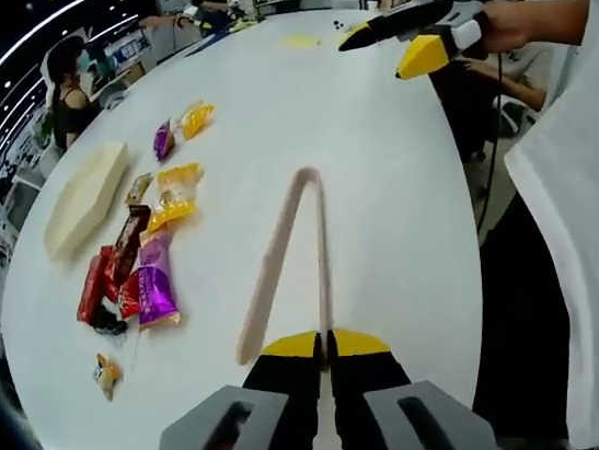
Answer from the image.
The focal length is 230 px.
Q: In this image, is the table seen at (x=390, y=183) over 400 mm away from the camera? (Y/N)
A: N.
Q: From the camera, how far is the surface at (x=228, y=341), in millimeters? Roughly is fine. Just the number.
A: 126
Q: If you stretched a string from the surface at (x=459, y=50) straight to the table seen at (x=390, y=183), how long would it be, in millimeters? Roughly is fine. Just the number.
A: 134
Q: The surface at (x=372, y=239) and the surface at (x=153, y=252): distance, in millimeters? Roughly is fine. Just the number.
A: 164
